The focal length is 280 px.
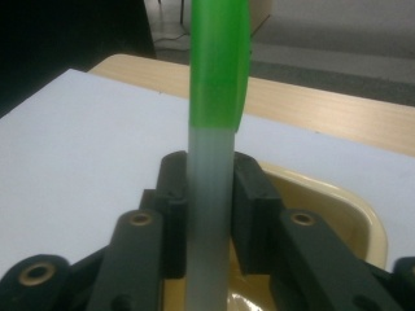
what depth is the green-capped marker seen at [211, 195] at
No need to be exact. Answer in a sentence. The scene depth at the green-capped marker seen at [211, 195] is 3 inches.
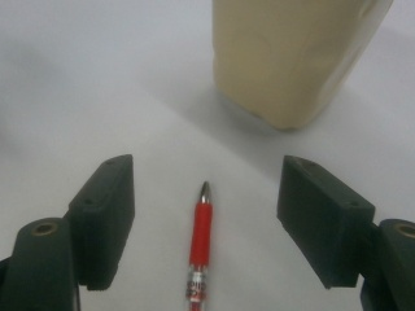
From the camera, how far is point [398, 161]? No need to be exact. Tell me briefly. From the lens, point [398, 161] is about 8 inches away.
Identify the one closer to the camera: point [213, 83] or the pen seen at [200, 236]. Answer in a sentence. Of point [213, 83] and the pen seen at [200, 236], the shallower in depth is the pen seen at [200, 236].
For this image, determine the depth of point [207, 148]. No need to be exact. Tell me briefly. The scene depth at point [207, 148] is 8 inches.
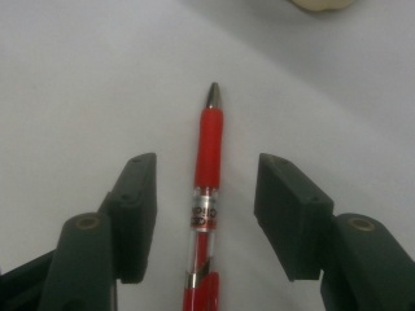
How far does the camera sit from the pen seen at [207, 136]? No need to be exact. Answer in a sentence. Seen from the camera, the pen seen at [207, 136] lies at a depth of 5 inches.
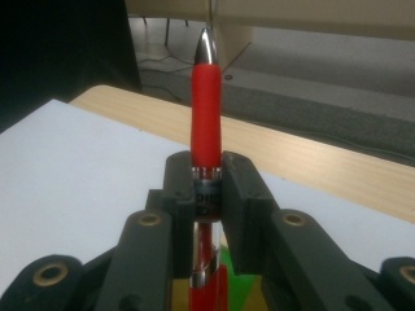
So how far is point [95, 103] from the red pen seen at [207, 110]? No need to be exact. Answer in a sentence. Point [95, 103] and the red pen seen at [207, 110] sit about 17 inches from each other.
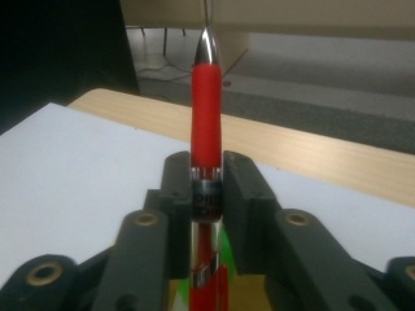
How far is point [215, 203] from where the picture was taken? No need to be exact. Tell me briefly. Point [215, 203] has a depth from the camera of 3 inches.
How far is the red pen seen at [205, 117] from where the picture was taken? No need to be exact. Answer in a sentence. The camera is separated from the red pen seen at [205, 117] by 3 inches.
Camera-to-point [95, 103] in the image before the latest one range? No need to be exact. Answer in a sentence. Seen from the camera, point [95, 103] in the image before the latest one lies at a depth of 19 inches.
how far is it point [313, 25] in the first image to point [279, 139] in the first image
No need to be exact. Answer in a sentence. The Euclidean distance from point [313, 25] in the first image to point [279, 139] in the first image measures 71 inches.
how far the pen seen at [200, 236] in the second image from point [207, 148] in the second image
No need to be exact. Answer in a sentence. From the pen seen at [200, 236] in the second image to point [207, 148] in the second image it is 3 inches.
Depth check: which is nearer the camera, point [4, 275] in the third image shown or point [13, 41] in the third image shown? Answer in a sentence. In the depth comparison of point [4, 275] in the third image shown and point [13, 41] in the third image shown, the closer one is point [4, 275] in the third image shown.
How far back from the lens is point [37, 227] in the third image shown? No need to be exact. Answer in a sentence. Looking through the camera, point [37, 227] in the third image shown is about 5 inches away.
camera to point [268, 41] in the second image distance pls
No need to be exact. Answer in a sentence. Relative to the camera, point [268, 41] in the second image sits at a depth of 6 inches.
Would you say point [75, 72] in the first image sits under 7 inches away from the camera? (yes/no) No.
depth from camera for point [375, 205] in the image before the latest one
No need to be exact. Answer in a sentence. In camera coordinates, point [375, 205] in the image before the latest one has a depth of 12 inches.
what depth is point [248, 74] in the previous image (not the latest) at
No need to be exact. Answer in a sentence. Point [248, 74] in the previous image (not the latest) appears at a camera distance of 69 inches.
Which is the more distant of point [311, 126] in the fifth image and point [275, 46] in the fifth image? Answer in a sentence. Of point [311, 126] in the fifth image and point [275, 46] in the fifth image, the camera is farther from point [275, 46] in the fifth image.
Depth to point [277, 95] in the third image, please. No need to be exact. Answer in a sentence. Seen from the camera, point [277, 95] in the third image lies at a depth of 6 inches.
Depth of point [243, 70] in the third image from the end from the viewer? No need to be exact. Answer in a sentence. In camera coordinates, point [243, 70] in the third image from the end has a depth of 6 inches.
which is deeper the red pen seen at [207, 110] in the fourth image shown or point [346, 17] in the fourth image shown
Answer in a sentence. Depth comparison of the red pen seen at [207, 110] in the fourth image shown and point [346, 17] in the fourth image shown: the farther is point [346, 17] in the fourth image shown.
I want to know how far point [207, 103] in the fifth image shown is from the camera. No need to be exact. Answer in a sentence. The distance from the camera to point [207, 103] in the fifth image shown is 3 inches.
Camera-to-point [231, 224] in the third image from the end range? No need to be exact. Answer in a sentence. The distance between the lens and point [231, 224] in the third image from the end is 5 inches.
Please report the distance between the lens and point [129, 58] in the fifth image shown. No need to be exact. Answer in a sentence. Point [129, 58] in the fifth image shown lies at roughly 49 inches from the camera.
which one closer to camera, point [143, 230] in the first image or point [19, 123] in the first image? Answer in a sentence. In the depth comparison of point [143, 230] in the first image and point [19, 123] in the first image, the closer one is point [143, 230] in the first image.
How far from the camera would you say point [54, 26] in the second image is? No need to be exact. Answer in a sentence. Relative to the camera, point [54, 26] in the second image sits at a depth of 11 inches.
